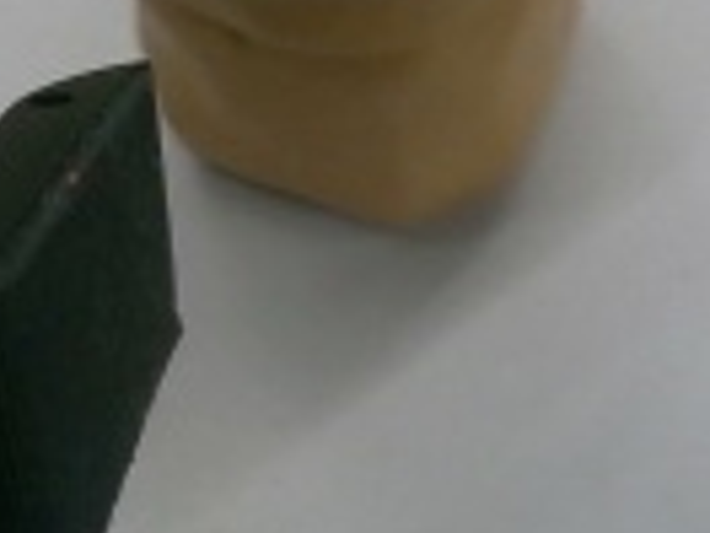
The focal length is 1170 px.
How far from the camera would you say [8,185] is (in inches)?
3.58

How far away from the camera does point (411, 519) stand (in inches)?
7.43

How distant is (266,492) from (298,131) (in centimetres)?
5.9

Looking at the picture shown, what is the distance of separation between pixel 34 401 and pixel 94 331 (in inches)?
0.48

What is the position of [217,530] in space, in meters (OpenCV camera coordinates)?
(-0.022, 0.043, 0.190)

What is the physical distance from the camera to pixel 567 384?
7.73 inches

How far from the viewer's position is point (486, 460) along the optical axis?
19.2cm

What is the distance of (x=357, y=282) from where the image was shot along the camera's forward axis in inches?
8.15

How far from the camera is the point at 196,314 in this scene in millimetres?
207

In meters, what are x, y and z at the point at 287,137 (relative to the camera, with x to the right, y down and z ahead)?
(-0.010, -0.020, 0.186)

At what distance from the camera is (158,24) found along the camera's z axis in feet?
0.571

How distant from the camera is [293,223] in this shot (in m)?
0.213

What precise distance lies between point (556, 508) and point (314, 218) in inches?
2.65

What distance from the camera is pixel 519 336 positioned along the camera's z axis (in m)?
0.201

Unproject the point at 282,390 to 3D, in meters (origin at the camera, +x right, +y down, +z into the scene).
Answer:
(-0.012, 0.021, 0.200)

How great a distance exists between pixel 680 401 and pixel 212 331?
8.1 cm

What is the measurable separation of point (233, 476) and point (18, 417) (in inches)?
4.50
